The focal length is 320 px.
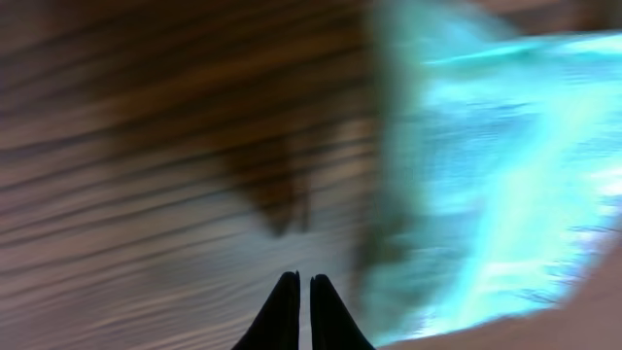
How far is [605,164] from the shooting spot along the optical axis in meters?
0.12

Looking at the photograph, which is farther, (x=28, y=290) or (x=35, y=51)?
(x=28, y=290)

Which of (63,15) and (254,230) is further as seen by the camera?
(254,230)

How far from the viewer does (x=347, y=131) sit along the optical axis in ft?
0.30

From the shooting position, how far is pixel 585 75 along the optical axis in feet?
0.31

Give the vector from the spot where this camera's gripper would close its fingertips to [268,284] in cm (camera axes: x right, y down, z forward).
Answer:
(-1.4, 0.6, 2.1)

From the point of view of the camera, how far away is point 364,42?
0.260ft

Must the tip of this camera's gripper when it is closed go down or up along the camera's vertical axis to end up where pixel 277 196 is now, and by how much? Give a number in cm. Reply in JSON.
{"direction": "up", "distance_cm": 2.8}

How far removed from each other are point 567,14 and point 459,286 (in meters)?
0.11

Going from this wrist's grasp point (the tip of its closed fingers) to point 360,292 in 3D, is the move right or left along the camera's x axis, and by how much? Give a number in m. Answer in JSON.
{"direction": "right", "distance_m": 0.021}

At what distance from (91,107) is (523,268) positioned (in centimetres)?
17.1

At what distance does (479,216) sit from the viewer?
11.7 centimetres

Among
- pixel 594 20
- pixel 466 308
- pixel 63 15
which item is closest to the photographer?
pixel 63 15

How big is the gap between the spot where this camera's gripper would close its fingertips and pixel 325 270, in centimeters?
2.4

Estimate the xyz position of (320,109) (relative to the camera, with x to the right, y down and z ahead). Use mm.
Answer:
(3, -17, 86)

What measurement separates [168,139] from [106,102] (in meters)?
0.02

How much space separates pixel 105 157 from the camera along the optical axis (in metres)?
0.08

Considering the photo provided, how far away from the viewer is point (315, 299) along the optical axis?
75mm

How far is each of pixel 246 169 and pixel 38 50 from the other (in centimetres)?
5.3

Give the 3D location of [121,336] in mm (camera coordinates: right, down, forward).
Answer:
(-69, 61, 116)

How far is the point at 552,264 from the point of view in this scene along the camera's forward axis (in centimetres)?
14.1

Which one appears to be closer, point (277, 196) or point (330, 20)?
point (330, 20)

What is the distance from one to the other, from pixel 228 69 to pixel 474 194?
0.09 metres

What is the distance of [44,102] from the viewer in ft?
0.24

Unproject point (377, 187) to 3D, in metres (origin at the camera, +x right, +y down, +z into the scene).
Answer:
(0.022, 0.004, 0.102)

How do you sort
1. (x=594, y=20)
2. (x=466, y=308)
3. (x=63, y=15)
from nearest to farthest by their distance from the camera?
(x=63, y=15) < (x=594, y=20) < (x=466, y=308)

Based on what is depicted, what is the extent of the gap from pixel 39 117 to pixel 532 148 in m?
0.14
